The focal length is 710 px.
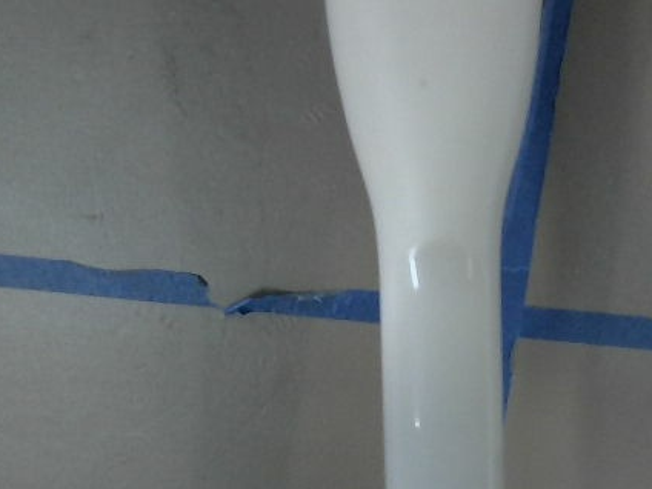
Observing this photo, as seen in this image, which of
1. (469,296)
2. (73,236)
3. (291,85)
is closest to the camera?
(469,296)

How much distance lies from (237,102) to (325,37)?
1.10 inches

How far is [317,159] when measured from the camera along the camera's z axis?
18.9 centimetres

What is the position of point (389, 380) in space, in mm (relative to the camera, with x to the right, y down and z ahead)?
(12, 25, 128)

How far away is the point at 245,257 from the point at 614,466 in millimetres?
127

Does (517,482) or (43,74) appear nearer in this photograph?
(43,74)

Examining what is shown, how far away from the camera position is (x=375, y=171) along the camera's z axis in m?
0.126

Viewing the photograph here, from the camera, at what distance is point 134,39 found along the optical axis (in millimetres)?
186

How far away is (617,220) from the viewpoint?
184 mm

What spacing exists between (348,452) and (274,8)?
128 millimetres

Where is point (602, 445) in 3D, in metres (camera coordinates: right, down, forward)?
(0.083, 0.060, 0.205)

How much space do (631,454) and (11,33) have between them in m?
0.206

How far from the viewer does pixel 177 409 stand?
0.219 meters

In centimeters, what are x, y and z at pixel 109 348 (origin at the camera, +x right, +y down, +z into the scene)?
(-6.3, 3.1, 21.5)

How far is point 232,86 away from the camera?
0.187 meters

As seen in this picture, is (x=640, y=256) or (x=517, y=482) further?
(x=517, y=482)

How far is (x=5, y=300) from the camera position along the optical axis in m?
0.214

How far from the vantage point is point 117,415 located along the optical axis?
0.728 feet

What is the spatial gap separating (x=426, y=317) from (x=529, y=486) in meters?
0.118

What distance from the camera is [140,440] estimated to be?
0.734ft

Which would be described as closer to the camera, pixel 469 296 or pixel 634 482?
pixel 469 296

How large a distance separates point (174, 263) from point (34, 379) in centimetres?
6.0

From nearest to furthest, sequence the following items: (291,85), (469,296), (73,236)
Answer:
1. (469,296)
2. (291,85)
3. (73,236)
